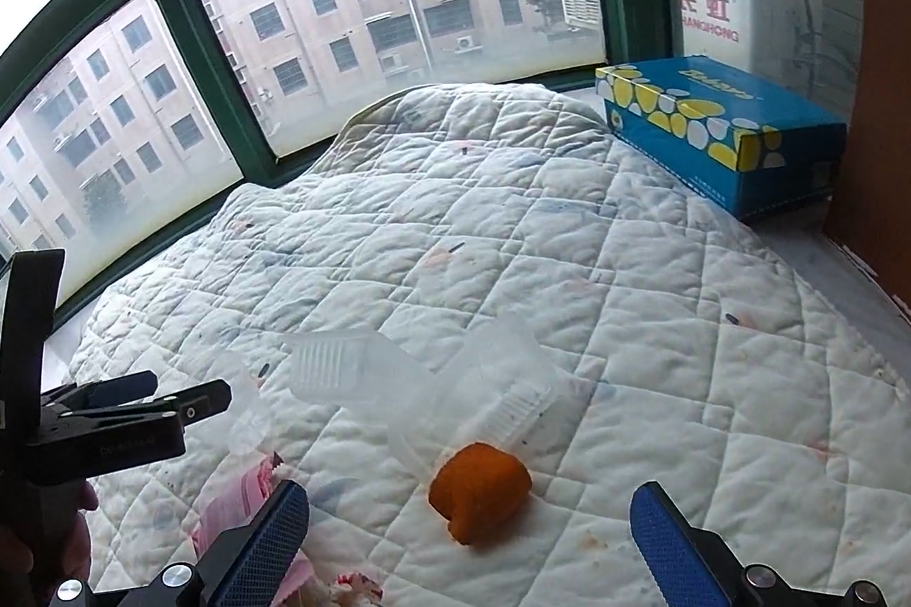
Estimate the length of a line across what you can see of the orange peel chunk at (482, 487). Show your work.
True size ~ 4.6 cm
Edge pixels: (447, 527), (513, 454)
Size in the image = sqrt((513 - 447)**2 + (527 - 454)**2) = 98 px
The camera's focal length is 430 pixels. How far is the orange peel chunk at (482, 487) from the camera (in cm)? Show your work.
Depth = focal length * true size / size in the image = 430 * 4.6 / 98 = 20.2 cm
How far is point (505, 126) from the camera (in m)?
0.440
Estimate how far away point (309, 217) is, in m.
0.437
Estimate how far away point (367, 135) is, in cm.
49.5
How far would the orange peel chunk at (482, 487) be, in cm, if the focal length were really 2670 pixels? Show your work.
Depth = focal length * true size / size in the image = 2670 * 4.6 / 98 = 125.3 cm
